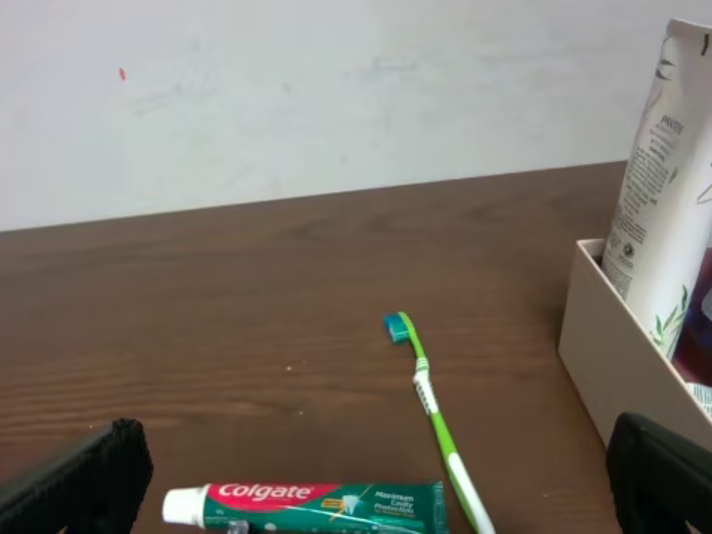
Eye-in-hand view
Query: Suppose the frame were flipped horizontally; would the white tube then be leftward of the green packet seen at column 387, row 509?
Result: yes
Query: After rotating the picture half a turn, is the white tube on the right or left of the green packet seen at column 387, row 509?
Result: left
Query: If this image were a map with north pointing up, which of the white tube or the green packet seen at column 387, row 509 would lie further north?
Result: the white tube
